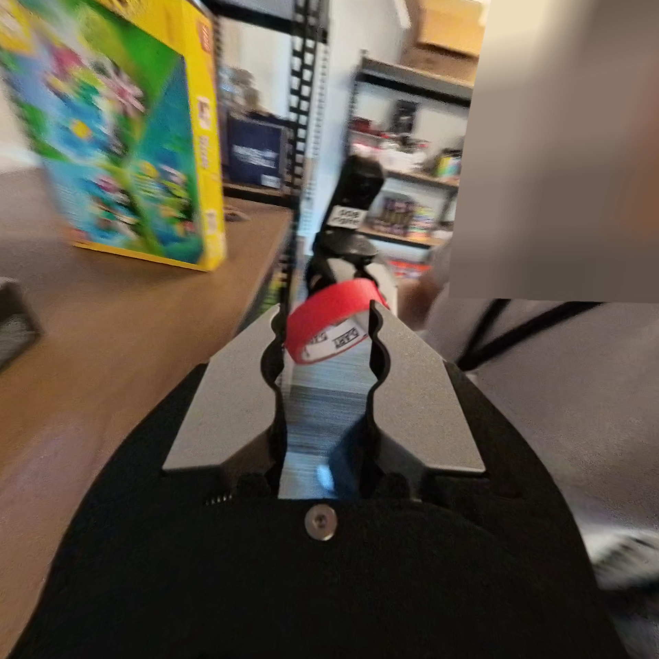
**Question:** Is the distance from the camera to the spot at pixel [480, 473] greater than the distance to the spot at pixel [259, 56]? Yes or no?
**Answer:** no

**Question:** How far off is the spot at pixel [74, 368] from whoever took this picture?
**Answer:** 0.230 m

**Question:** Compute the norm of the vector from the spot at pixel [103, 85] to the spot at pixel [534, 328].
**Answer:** 0.495 m

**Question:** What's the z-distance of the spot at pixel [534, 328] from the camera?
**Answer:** 0.266 m

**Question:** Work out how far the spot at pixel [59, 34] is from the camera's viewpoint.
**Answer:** 0.263 m

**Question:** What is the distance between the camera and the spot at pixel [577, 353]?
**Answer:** 0.240 m

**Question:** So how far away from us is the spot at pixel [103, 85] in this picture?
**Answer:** 0.282 m

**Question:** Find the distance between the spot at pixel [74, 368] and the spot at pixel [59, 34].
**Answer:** 0.318 m

